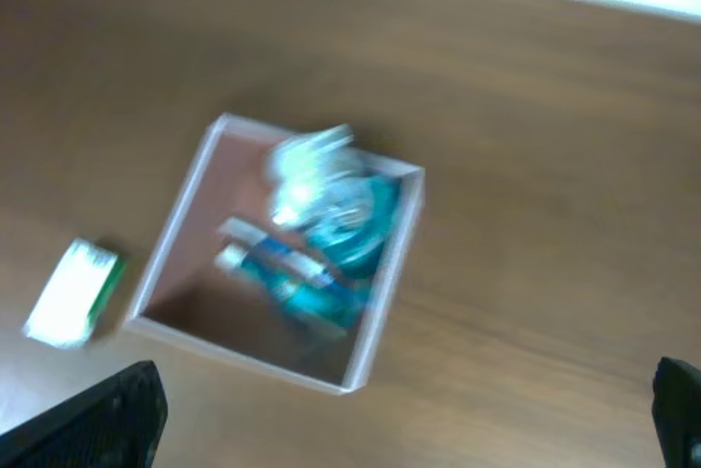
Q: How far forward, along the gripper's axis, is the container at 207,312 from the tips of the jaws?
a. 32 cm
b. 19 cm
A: a. 32 cm
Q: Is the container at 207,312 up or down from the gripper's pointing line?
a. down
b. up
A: a. down
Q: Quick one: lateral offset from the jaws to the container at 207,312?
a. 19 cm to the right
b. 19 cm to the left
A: b. 19 cm to the left
